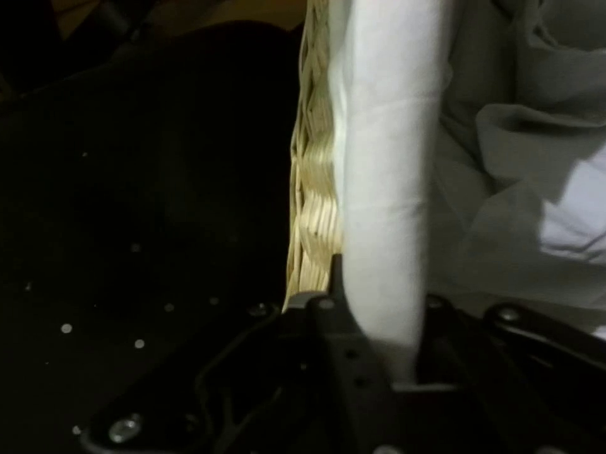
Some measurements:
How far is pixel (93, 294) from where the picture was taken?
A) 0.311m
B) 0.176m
A
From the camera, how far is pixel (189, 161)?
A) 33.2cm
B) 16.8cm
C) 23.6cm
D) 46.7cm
A
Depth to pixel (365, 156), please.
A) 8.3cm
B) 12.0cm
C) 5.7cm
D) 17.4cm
B
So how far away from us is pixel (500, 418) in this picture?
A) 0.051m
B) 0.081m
B
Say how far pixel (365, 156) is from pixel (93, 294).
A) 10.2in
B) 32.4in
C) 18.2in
A
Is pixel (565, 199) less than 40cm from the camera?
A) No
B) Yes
B
